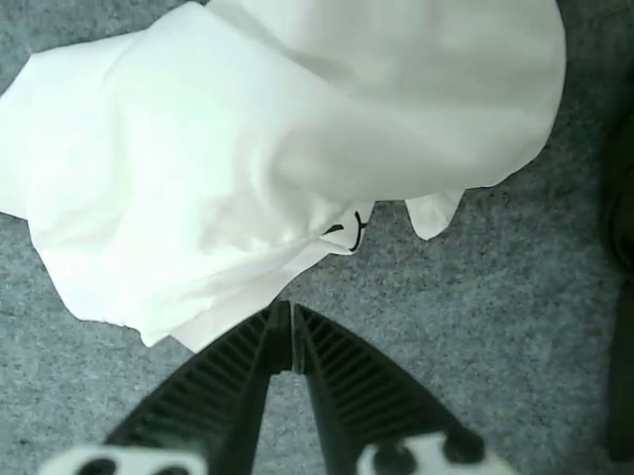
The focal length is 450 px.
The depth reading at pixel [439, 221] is 182 millimetres.
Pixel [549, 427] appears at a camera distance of 226 millimetres.
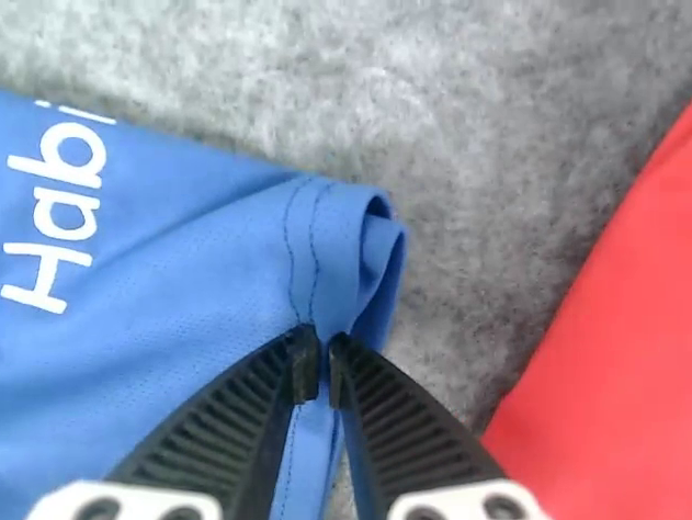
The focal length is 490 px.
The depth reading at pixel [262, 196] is 122 millimetres.
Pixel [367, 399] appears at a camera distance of 103 millimetres.
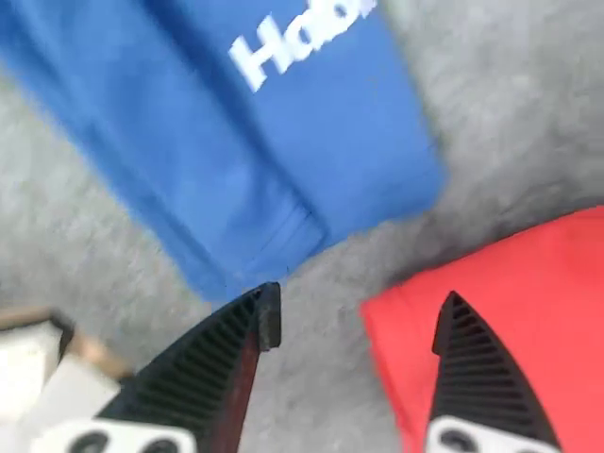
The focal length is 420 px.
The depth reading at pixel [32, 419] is 226 millimetres.
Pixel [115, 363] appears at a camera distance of 235 millimetres.
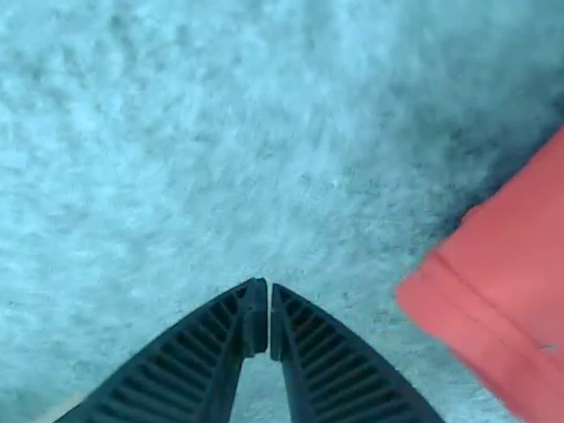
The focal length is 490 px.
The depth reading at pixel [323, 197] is 176 millimetres.
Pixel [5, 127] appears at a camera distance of 173 millimetres.
